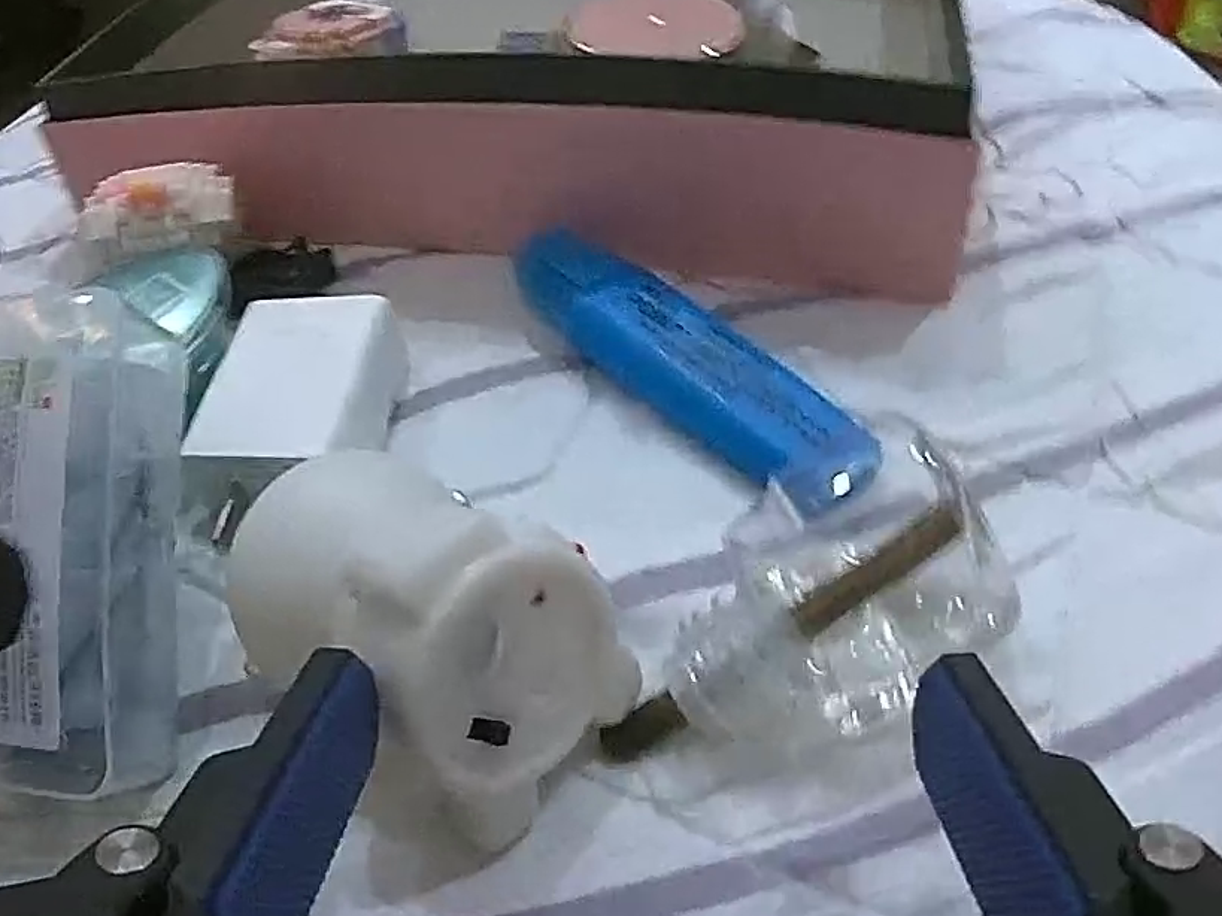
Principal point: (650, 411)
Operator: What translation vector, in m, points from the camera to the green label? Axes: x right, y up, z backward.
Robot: (-0.106, -0.014, -0.130)
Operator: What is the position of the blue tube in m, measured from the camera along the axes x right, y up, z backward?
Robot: (0.012, 0.010, -0.190)
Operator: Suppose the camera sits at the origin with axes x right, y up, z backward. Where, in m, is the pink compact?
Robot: (0.004, 0.102, -0.214)
